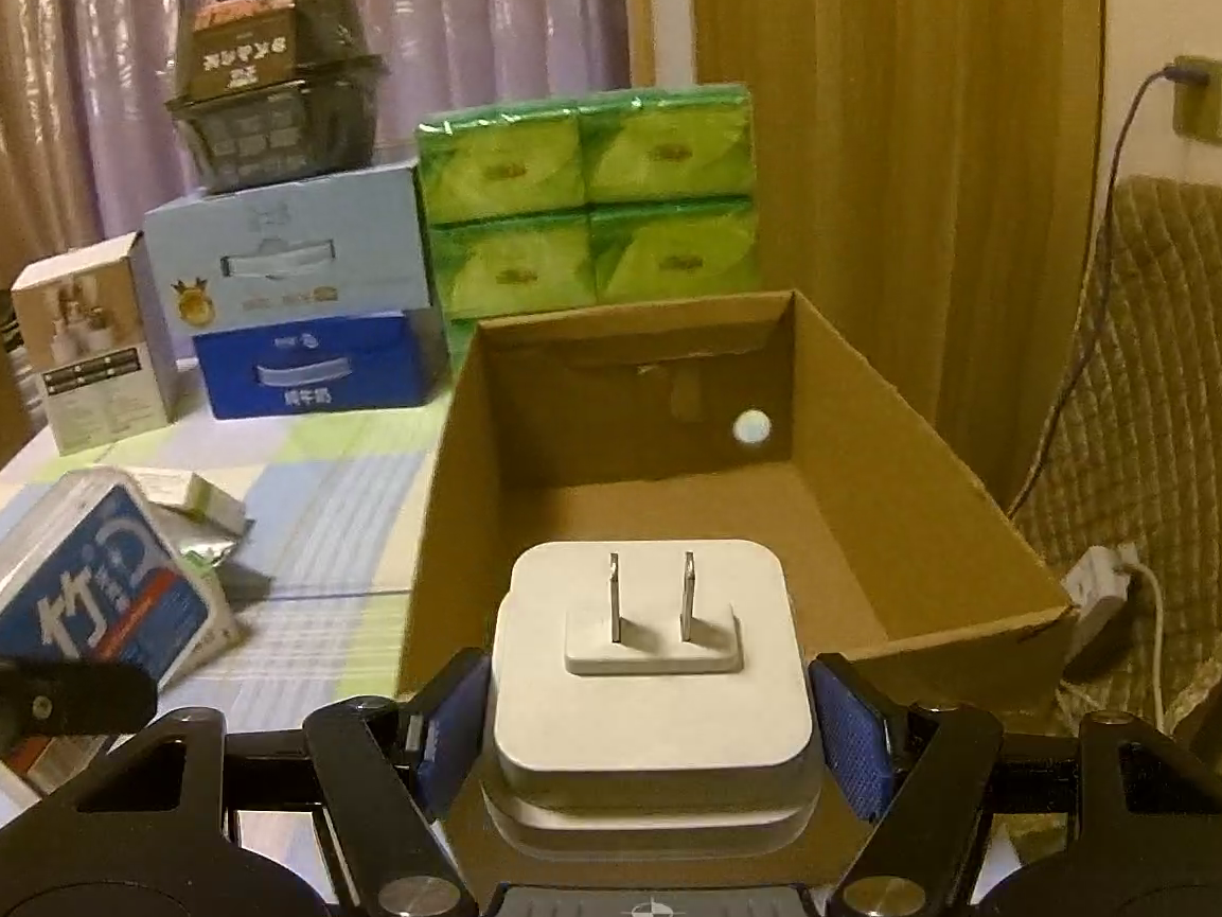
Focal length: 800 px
far object the cardboard box at pixel <332, 244> vs the white adapter at pixel <650, 718>: the cardboard box
the white adapter at pixel <650, 718> width: 5 cm
